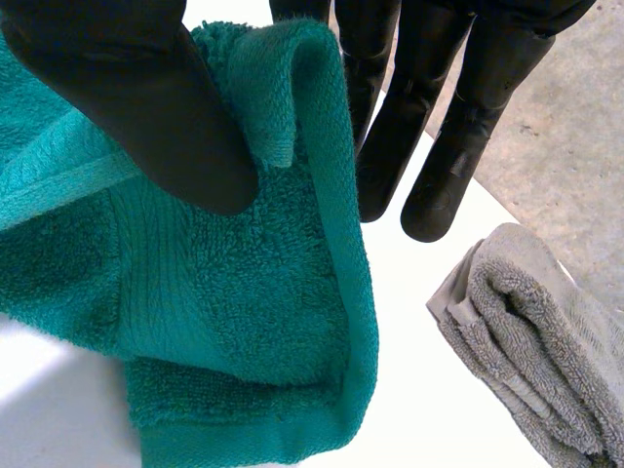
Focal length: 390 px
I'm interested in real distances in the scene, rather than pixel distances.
straight-line distance the spot at (400, 283) to the spot at (86, 440) = 24.2 cm
the spot at (67, 430) / the spot at (592, 431) distance = 31.5 cm
true distance the spot at (31, 359) to the spot at (593, 227) = 70.1 cm
the spot at (593, 227) range from camera = 58.5 cm
